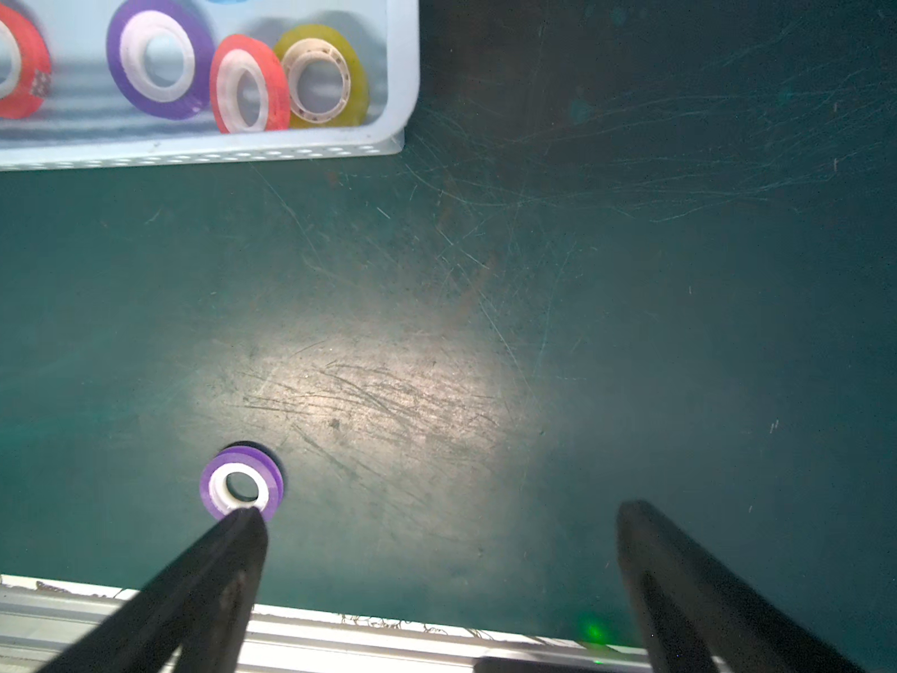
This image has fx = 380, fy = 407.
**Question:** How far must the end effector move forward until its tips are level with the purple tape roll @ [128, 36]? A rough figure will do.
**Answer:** It's 0.18 meters.

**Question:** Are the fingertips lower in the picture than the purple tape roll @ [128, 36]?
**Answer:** Yes.

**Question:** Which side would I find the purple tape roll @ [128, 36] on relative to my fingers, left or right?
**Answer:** Confirmed: left.

